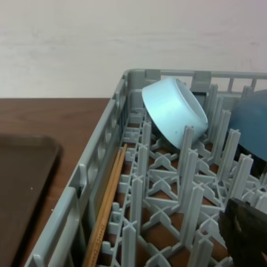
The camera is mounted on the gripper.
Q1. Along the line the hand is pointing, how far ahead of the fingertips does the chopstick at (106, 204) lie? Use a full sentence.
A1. The forward distance from the fingertips along the gripper's axis to the chopstick at (106, 204) is 15.3 cm.

